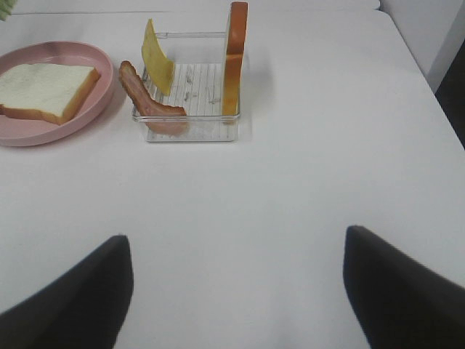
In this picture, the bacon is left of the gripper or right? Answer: left
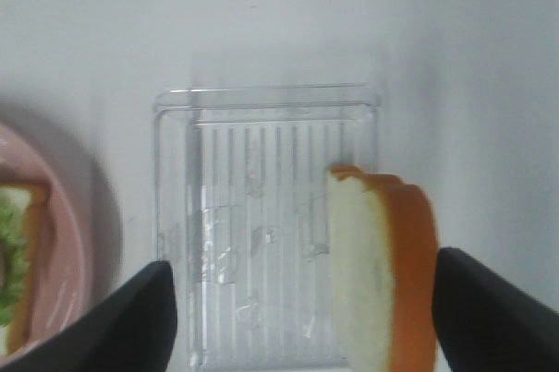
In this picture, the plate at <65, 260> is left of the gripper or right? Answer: left
